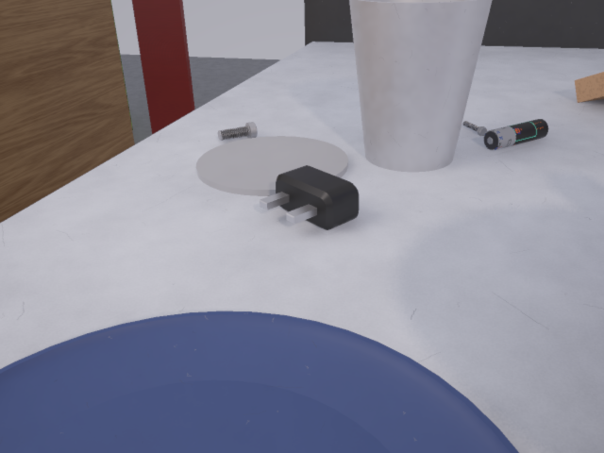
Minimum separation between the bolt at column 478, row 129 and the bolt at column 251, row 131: 0.160 m
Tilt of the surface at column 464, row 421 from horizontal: 32°
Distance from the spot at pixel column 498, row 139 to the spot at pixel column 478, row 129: 0.039 m
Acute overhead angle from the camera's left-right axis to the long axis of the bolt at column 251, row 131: 26°
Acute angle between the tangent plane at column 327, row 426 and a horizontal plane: 0°
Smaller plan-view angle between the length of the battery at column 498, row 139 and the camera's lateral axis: 30°
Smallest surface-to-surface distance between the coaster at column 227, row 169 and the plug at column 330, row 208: 0.006 m
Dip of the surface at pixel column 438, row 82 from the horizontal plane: 83°
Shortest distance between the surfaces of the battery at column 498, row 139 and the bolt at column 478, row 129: 0.018 m
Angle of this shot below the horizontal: 27°
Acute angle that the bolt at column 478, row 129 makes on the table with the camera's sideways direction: 71°
